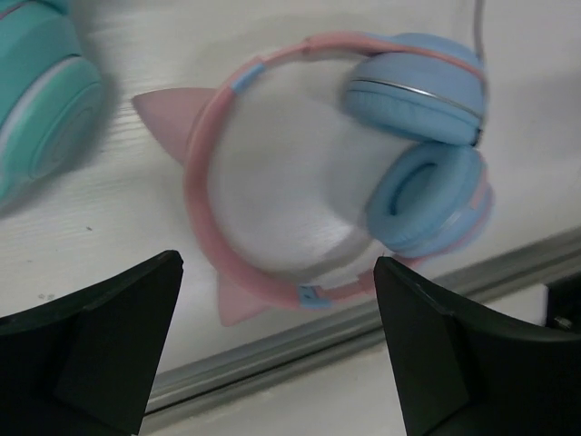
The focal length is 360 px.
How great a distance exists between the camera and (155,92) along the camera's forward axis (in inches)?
8.61

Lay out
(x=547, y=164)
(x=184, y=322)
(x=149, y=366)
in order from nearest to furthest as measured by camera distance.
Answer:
1. (x=149, y=366)
2. (x=184, y=322)
3. (x=547, y=164)

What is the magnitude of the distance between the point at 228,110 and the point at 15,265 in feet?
0.54

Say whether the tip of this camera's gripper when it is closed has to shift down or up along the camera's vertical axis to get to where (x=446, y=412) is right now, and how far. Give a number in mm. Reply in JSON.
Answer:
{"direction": "down", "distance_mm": 27}

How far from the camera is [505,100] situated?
0.30m

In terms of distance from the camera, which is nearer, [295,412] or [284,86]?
[284,86]

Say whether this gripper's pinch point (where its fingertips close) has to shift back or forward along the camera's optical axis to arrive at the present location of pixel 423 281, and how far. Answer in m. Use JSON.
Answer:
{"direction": "back", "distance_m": 0.044}

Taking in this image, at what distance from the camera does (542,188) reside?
33.6 centimetres

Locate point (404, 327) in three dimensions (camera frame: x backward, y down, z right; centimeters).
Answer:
(-10.9, 3.2, 3.5)

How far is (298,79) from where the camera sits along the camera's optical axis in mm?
243

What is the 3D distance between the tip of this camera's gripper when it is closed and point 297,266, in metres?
0.13

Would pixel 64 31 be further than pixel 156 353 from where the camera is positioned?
Yes

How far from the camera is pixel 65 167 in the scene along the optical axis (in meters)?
0.21

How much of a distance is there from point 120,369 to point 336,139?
0.21m

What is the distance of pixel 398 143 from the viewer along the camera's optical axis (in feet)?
0.91

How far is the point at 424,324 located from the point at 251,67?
177mm

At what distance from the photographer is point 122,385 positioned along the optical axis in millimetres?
100

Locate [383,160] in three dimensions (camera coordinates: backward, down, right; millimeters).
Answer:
(-277, -47, 72)

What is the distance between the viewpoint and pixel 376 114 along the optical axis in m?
0.21

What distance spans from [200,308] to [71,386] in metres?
0.19

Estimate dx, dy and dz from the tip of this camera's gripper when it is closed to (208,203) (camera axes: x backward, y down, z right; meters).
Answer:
(-0.091, -0.028, -0.049)

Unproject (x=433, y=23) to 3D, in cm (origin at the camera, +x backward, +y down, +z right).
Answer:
(-26.1, -14.6, 10.6)

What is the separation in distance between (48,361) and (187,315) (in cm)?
19.8

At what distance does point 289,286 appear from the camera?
0.867ft

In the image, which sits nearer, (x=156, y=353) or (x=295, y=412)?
(x=156, y=353)

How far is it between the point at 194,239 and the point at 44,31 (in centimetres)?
14.2

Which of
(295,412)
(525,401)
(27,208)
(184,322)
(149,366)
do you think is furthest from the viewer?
(295,412)
